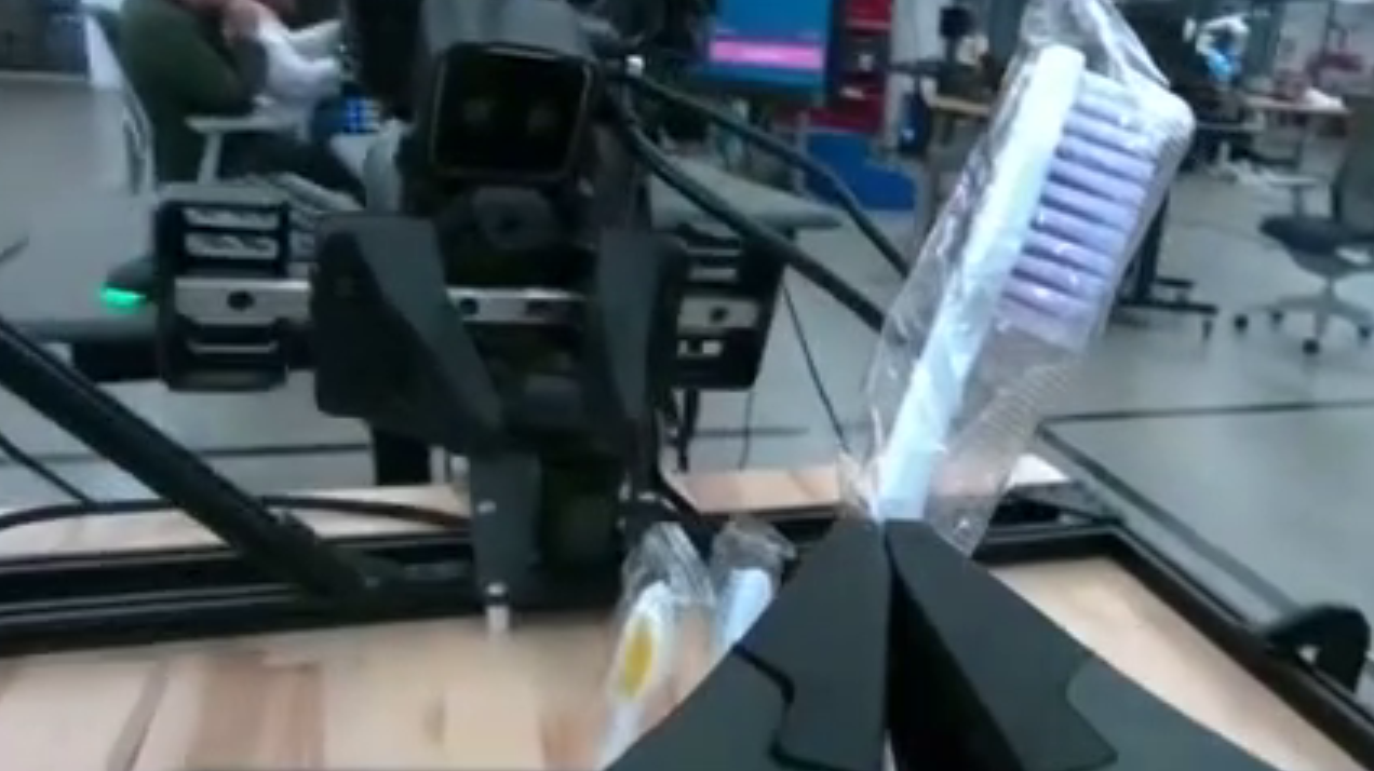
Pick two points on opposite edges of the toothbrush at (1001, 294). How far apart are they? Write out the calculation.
Actual span ≈ 1.6 cm
Opposite edges: (952, 276), (1092, 327)
Span in the image = √((1092 − 952)² + (327 − 276)²) = 149 px
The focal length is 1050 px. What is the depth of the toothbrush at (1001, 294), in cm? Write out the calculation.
Depth = focal length × actual span ÷ span in the image = 1050 × 1.6 ÷ 149 = 11.3 cm
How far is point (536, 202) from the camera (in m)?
0.32
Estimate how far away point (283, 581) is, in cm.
58.3
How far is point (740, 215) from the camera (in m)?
0.34
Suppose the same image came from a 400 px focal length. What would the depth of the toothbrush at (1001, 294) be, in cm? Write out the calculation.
Depth = focal length × actual span ÷ span in the image = 400 × 1.6 ÷ 149 = 4.3 cm
